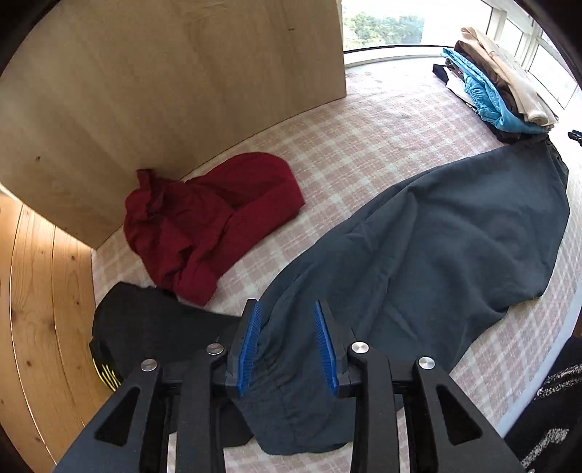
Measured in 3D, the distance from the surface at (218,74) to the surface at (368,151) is 22.5 centimeters.
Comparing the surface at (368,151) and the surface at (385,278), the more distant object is the surface at (368,151).
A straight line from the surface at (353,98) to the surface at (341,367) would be 39.6 centimeters long.
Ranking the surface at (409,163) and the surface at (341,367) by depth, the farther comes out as the surface at (409,163).
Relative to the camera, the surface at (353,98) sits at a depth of 31.0 centimeters.
